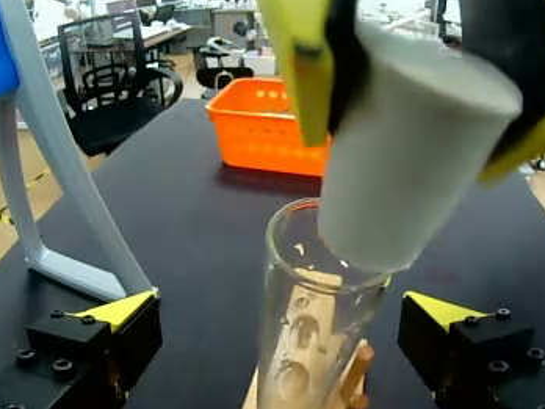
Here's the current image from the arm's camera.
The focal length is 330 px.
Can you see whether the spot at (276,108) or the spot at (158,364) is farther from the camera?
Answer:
Of the pair the spot at (276,108) and the spot at (158,364), the one farther out is the spot at (276,108).
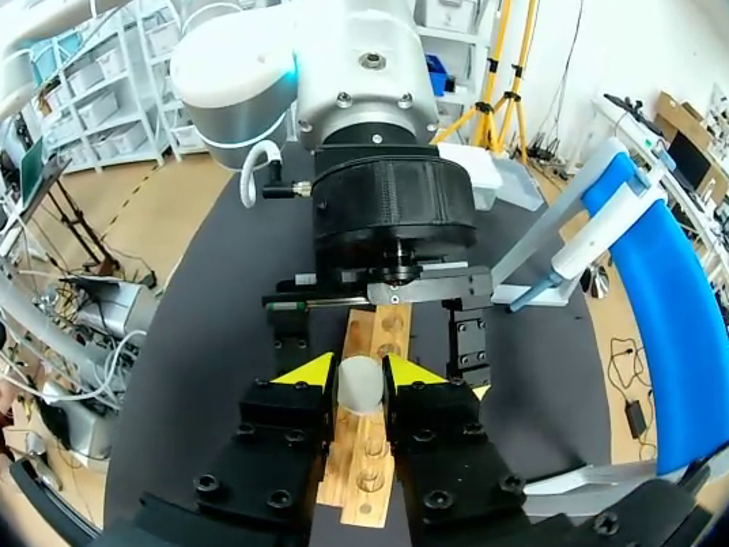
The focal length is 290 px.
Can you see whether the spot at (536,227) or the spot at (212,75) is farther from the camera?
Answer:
Of the pair the spot at (536,227) and the spot at (212,75), the one farther out is the spot at (536,227).
